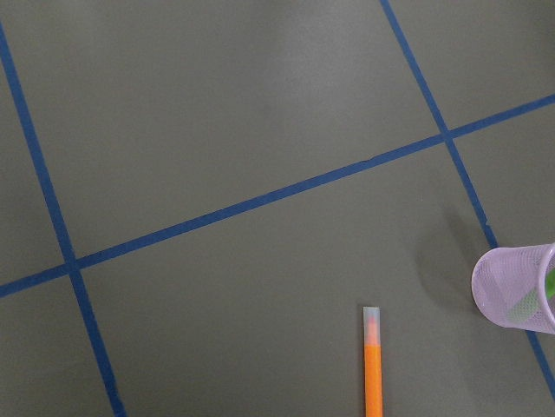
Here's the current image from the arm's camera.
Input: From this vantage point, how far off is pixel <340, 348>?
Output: around 39.0 centimeters
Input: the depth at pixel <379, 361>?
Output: around 38.4 centimeters
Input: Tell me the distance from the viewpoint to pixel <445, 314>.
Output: around 41.0 centimeters
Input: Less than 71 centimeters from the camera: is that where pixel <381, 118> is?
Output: yes
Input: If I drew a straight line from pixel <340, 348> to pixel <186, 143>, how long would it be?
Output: around 25.1 centimeters
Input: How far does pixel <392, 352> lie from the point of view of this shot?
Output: around 39.6 centimeters
